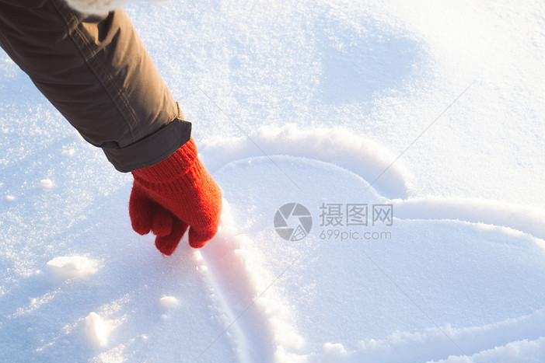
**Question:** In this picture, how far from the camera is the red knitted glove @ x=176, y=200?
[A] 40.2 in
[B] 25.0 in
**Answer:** [A]

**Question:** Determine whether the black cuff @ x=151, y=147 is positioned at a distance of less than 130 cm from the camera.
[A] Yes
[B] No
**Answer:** [A]

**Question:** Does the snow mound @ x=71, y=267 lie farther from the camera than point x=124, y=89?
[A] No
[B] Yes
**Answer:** [B]

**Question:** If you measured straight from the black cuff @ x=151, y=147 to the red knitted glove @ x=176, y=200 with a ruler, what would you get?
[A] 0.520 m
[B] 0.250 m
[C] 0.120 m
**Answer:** [C]

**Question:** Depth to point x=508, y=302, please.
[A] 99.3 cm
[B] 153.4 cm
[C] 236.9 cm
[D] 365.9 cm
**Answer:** [A]

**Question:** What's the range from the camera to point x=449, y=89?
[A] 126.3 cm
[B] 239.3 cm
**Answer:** [A]

